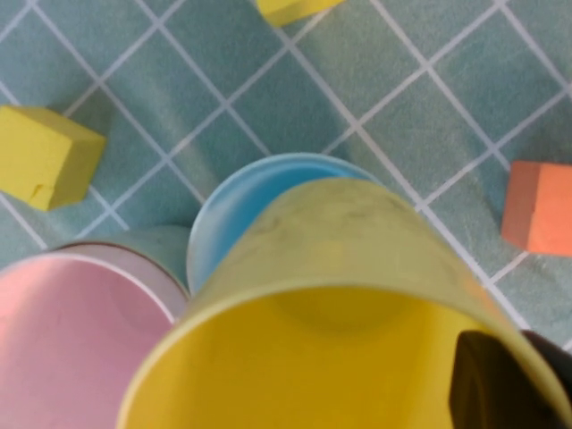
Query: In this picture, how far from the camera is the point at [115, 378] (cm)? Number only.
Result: 22.8
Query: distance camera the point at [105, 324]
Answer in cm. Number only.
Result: 24.3
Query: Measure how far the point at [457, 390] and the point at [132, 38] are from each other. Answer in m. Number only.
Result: 0.212
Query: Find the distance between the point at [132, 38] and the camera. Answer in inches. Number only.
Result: 9.9
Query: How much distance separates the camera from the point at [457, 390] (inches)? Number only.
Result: 4.4
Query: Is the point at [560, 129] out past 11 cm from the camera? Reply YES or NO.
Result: YES
